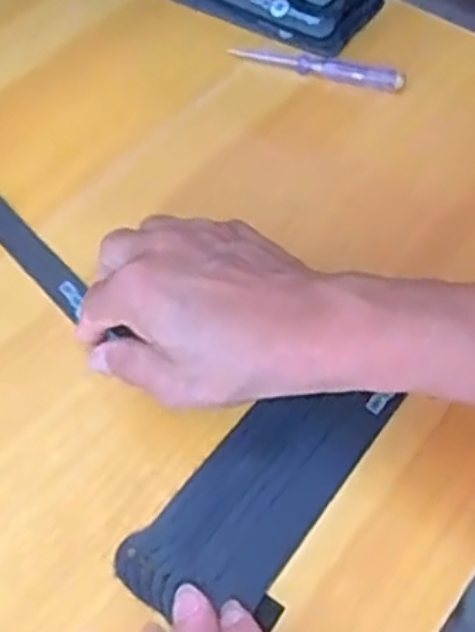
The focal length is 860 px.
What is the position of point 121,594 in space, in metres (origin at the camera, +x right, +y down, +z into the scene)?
(-0.050, 0.120, 0.380)

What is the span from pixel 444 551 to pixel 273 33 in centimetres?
36.7

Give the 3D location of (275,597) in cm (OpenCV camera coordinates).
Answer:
(1.7, 12.3, 38.5)

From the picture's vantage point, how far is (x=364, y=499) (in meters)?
0.402

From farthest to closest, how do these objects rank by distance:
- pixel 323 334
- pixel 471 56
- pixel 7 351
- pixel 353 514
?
pixel 471 56 → pixel 7 351 → pixel 353 514 → pixel 323 334

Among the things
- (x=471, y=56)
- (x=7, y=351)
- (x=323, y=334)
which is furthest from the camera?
(x=471, y=56)

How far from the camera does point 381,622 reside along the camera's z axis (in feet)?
1.242

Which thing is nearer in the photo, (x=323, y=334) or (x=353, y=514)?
(x=323, y=334)

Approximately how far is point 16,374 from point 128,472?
84mm

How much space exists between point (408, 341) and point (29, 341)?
0.209 m

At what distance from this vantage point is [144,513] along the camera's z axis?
401 millimetres

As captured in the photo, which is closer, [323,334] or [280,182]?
[323,334]

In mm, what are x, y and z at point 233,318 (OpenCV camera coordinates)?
(-2, 1, 371)

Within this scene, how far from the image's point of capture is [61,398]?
1.416 feet

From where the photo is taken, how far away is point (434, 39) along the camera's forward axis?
580 millimetres

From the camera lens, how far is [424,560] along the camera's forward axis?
389 millimetres

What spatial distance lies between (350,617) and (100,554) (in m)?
0.114

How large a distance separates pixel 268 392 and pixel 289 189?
254mm

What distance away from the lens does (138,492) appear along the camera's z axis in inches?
15.98

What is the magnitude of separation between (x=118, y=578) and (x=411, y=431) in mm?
149

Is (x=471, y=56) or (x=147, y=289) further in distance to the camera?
(x=471, y=56)

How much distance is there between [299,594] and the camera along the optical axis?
38.5cm

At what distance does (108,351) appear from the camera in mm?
430
